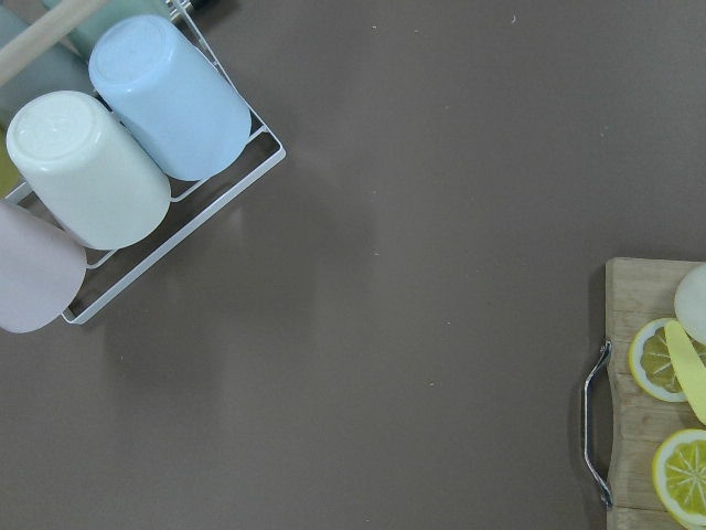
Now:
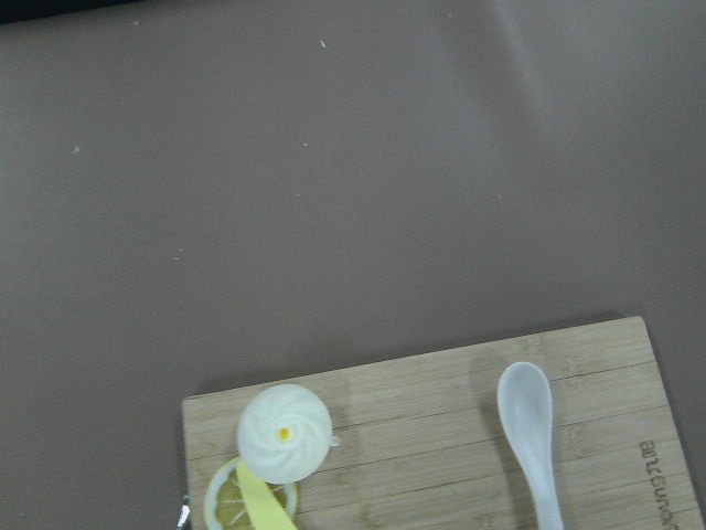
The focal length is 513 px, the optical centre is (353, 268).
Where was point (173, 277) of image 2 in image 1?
[600, 152]
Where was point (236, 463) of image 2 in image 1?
[664, 323]
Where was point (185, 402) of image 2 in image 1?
[616, 261]
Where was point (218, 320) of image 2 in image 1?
[640, 198]
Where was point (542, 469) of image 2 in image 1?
out of view
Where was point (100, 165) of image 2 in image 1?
[539, 39]
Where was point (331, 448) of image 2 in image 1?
out of view
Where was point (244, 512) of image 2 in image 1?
[668, 366]
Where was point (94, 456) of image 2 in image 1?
[516, 291]
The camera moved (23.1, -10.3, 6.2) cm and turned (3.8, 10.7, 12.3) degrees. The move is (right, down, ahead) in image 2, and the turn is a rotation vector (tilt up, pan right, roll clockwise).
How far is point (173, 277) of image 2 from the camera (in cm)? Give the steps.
Match in image 1: (600, 152)
Lens distortion: small
With the camera's turn undone = (600, 152) rotated by (-3.8, -10.7, -12.3) degrees = (465, 157)
Shift in x = 465 − 173 = 292 px
Pixels from centre = 465 − 353 = 112 px
Depth = (focal length × move right − pixels from centre × move ahead) ÷ shift = (513 × 23.1 − 112 × 6.2) ÷ 292 = (11850.3 − 694.4) ÷ 292 = 11155.9 ÷ 292 = 38.2 cm
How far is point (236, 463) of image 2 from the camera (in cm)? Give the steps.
Match in image 1: (664, 323)
Lens distortion: small
With the camera's turn undone = (664, 323) rotated by (-3.8, -10.7, -12.3) degrees = (554, 299)
Shift in x = 554 − 236 = 318 px
Pixels from centre = 554 − 353 = 201 px
Depth = (focal length × move right − pixels from centre × move ahead) ÷ shift = (513 × 23.1 − 201 × 6.2) ÷ 318 = (11850.3 − 1246.2) ÷ 318 = 10604.1 ÷ 318 = 33.3 cm
